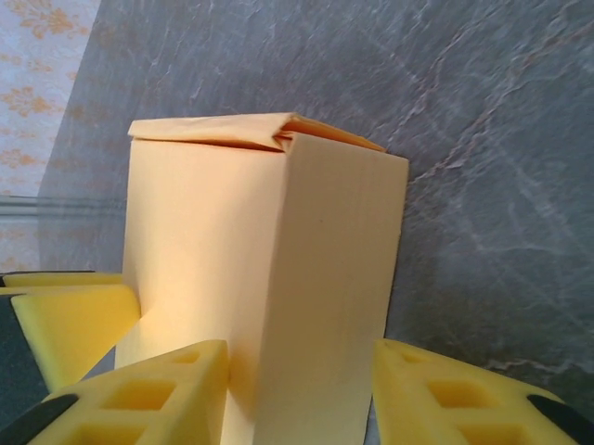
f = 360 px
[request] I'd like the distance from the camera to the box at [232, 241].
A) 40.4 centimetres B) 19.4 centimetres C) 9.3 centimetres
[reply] C
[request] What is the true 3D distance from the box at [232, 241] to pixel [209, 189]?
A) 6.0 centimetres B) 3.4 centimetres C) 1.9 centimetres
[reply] C
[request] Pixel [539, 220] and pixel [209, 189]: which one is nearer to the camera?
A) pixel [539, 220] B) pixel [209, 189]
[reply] A
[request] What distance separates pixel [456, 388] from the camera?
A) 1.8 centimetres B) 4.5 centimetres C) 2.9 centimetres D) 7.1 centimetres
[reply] D
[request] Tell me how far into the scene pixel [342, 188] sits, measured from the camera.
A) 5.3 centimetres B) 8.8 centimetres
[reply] B
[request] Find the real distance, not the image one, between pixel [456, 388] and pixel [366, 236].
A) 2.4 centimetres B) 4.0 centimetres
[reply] B
